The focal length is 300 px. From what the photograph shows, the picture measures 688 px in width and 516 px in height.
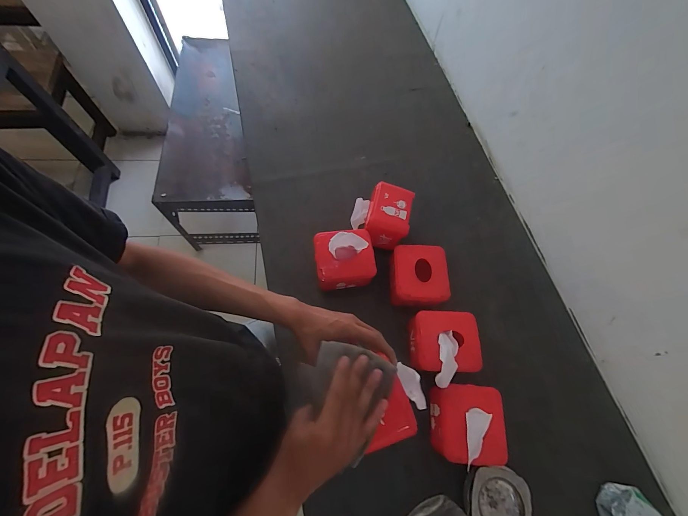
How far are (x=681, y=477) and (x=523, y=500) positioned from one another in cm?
32.3

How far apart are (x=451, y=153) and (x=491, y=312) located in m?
0.445

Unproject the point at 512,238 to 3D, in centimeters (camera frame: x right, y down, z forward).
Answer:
(45.1, -5.3, 80.1)

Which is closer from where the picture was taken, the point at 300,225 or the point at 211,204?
the point at 300,225

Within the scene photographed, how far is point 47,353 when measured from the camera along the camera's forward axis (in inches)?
7.35

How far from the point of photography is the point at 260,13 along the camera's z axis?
106.0 centimetres

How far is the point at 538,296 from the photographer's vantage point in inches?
28.62

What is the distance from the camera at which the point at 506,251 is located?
2.572 ft

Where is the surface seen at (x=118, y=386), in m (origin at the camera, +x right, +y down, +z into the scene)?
(-0.168, 0.096, 0.222)

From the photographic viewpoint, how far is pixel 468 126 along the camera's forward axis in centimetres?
91.2

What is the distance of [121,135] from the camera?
5.696 ft

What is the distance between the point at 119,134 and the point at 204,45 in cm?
76.6

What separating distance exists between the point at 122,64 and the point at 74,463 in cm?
184.7

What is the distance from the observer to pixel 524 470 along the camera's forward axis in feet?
1.869

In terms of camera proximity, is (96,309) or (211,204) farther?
(211,204)

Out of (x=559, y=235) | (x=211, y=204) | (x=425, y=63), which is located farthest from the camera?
(x=211, y=204)

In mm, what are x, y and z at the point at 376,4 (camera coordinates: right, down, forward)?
(118, -916, 1080)

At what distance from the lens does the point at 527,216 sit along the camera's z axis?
81.2cm

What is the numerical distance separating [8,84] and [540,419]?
198.0 cm

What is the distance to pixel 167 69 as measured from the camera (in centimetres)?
158.7

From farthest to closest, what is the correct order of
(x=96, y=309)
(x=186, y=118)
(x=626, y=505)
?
(x=186, y=118), (x=626, y=505), (x=96, y=309)

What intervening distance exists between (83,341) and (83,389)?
31mm

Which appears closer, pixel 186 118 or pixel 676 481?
pixel 676 481
